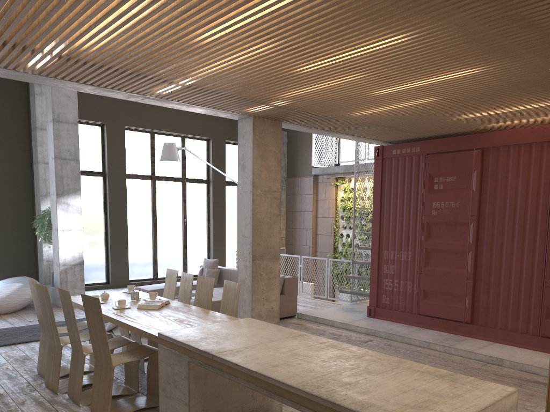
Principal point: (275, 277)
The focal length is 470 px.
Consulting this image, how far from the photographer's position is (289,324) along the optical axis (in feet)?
27.9

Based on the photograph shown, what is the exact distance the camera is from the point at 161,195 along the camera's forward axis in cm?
1343

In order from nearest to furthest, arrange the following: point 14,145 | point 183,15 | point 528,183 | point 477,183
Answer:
1. point 183,15
2. point 528,183
3. point 477,183
4. point 14,145

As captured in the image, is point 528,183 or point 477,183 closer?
point 528,183

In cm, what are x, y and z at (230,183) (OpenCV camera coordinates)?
(-142, -294, 1486)

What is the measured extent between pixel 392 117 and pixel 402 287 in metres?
3.09

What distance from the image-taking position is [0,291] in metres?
9.12

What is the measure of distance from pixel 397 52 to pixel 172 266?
430 inches

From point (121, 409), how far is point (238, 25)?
3.56 meters

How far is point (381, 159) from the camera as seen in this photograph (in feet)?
27.2

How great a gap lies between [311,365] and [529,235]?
4.85 metres

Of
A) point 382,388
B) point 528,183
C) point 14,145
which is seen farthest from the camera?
point 14,145

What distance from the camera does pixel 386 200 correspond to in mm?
8303

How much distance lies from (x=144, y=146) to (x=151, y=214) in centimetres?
185

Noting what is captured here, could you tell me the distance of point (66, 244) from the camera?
32.0 ft

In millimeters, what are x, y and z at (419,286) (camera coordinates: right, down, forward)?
(2439, 166, 7937)

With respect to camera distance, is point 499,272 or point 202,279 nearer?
point 202,279

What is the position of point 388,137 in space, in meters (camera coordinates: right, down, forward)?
(1.86, -2.30, 7.74)

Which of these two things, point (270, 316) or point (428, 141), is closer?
point (270, 316)

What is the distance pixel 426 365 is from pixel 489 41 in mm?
2502

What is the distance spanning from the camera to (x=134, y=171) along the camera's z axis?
1282 cm

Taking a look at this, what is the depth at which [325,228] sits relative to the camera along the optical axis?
44.6 feet

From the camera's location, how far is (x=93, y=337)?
14.7 ft
